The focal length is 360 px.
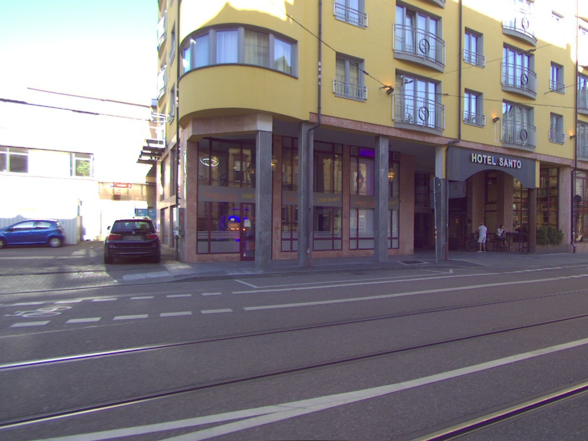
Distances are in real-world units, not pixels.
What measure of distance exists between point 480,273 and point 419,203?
13.3 meters

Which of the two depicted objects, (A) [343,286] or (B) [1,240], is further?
(B) [1,240]

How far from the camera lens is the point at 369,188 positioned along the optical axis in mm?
17762

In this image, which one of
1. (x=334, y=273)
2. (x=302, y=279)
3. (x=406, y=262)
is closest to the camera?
(x=302, y=279)

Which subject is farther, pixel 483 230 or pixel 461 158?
pixel 483 230

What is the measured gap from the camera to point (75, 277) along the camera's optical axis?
10639 millimetres

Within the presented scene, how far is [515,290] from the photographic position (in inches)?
325

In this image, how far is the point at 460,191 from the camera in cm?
2350

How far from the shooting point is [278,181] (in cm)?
1543

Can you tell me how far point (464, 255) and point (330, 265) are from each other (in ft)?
24.4

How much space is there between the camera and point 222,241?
1443cm

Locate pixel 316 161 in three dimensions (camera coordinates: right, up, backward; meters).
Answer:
(1.21, 3.02, -19.48)

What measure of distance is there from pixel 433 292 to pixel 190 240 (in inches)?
359

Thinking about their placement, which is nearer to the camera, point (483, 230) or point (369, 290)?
point (369, 290)

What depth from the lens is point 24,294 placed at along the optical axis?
8477 mm

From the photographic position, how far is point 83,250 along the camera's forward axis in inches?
710

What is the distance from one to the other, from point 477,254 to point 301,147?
1059 cm

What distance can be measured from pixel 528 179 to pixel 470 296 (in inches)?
586

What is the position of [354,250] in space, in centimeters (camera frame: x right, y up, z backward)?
(292, -136, -1721)

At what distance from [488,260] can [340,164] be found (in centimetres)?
770

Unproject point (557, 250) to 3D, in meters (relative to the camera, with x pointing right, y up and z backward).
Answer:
(14.66, -1.60, -19.38)

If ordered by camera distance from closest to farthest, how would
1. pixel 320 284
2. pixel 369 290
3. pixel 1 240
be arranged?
pixel 369 290, pixel 320 284, pixel 1 240

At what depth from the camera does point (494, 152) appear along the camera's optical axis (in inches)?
692
